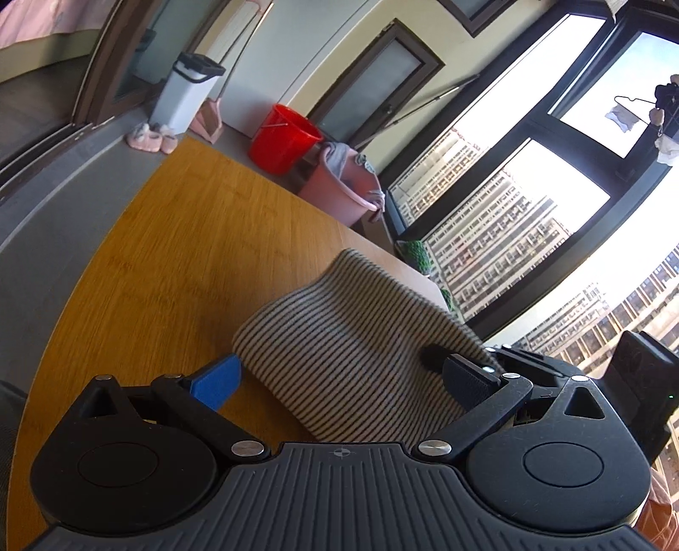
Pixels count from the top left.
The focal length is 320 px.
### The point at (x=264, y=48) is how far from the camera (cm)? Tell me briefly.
Somewhere near 139.7 cm.

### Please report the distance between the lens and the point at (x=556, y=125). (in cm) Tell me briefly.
About 101.1 cm.

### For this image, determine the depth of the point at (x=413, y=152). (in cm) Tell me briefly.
It's roughly 191.7 cm from the lens.

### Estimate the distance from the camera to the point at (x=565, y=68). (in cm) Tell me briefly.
The camera is 106.8 cm from the point at (x=565, y=68).

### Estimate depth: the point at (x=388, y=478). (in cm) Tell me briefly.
Around 5.2 cm.

